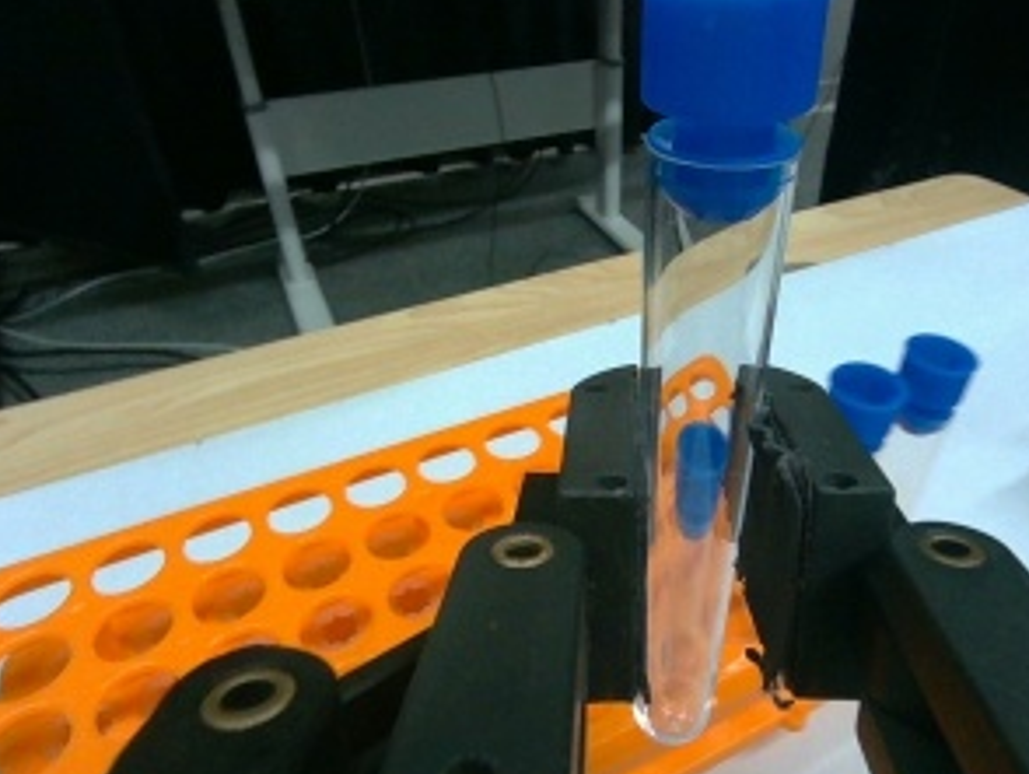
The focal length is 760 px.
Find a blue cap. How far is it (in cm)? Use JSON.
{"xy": [943, 362], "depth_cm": 16.8}
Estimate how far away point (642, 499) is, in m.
0.080
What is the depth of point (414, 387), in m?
0.348
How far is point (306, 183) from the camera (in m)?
1.970
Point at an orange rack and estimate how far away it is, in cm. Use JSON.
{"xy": [306, 562], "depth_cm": 21.0}
